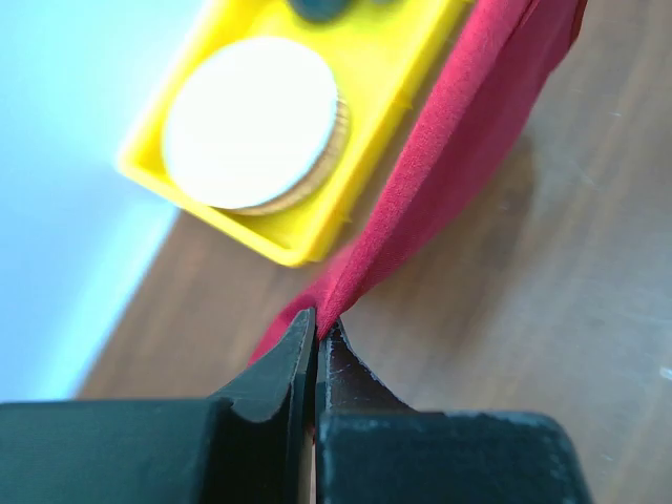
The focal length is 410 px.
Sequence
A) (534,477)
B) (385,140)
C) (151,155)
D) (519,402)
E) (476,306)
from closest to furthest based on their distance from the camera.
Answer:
(534,477) < (519,402) < (476,306) < (385,140) < (151,155)

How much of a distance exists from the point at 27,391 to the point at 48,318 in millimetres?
89

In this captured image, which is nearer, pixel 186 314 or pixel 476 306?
pixel 476 306

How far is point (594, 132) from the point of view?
339 mm

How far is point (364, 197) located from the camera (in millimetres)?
394

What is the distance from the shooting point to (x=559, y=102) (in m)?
0.355

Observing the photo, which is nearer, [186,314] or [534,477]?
[534,477]

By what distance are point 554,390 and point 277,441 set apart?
1.036 ft

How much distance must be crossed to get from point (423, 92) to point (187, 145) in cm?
23.7

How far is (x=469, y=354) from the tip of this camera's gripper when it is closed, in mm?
222

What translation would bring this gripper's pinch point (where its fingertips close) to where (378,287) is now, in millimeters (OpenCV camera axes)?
(40, 4, 219)

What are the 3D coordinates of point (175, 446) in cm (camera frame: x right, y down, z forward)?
(-1.3, 1.5, 3.1)

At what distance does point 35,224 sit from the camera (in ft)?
1.257

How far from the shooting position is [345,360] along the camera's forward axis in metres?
0.099

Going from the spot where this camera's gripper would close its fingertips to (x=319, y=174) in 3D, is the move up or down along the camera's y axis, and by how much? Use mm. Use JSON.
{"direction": "up", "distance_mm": 99}

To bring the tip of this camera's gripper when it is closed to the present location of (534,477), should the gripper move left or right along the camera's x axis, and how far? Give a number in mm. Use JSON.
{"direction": "right", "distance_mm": 22}

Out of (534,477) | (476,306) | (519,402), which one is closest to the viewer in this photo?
(534,477)

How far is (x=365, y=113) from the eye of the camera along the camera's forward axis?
0.408 m

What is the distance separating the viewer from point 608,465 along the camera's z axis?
0.934ft

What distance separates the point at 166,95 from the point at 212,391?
1.016ft

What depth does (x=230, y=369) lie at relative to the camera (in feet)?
1.307

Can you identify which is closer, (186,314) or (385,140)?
(385,140)

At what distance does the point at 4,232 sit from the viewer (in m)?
0.365

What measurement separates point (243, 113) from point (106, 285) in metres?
0.255

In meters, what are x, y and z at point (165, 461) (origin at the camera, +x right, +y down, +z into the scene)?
(-0.013, 0.015, 0.030)

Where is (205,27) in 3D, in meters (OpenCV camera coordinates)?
(-0.147, -0.244, 0.434)

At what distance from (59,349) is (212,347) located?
0.192 metres
